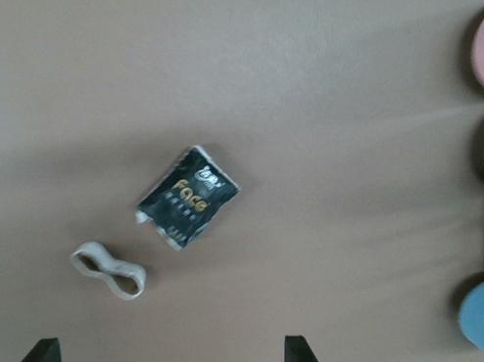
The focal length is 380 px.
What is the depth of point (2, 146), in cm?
33.7
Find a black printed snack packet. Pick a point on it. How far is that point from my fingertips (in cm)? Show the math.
Where the fingertips would meet: pixel (173, 343), depth ≈ 16.4 cm
Black printed snack packet: pixel (181, 204), depth ≈ 32.7 cm
Ahead = object depth - fingertip depth = 32.7 - 16.4 = 16.3 cm
Right of the fingertips ≈ -0.4 cm
Down from the fingertips ≈ -6.1 cm
Straight-line distance = √(ahead² + right² + down²) = √(16.3² + (-0.4)² + (-6.1)²) = 17.4 cm
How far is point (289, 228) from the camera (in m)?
0.354
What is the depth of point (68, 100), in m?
0.326
